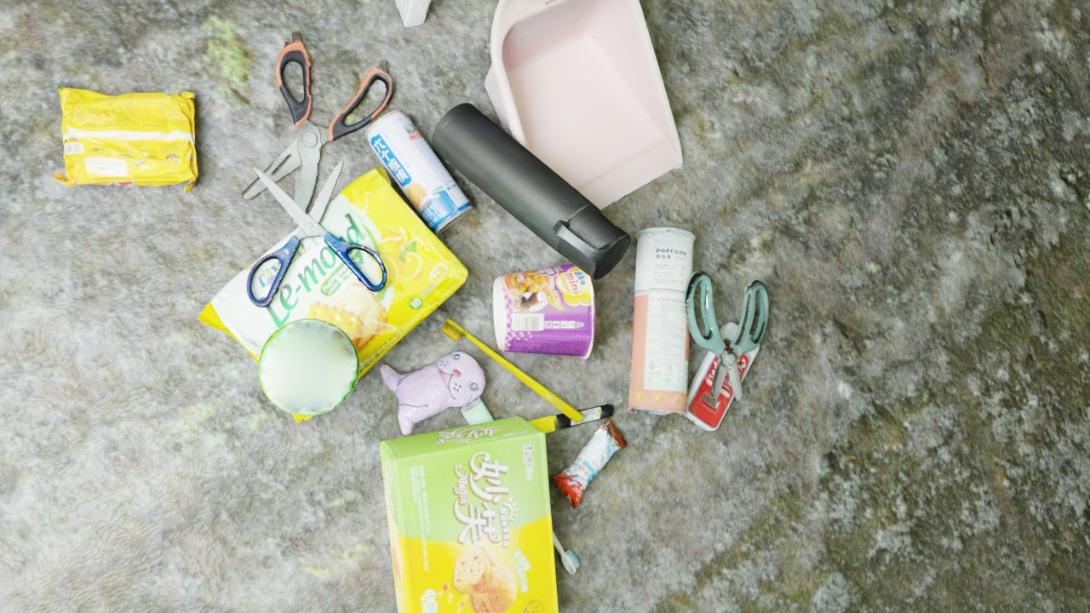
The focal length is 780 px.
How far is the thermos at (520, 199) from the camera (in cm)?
83.5
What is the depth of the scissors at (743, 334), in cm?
94.3
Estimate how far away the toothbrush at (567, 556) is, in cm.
86.3
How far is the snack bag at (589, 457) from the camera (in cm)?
89.3
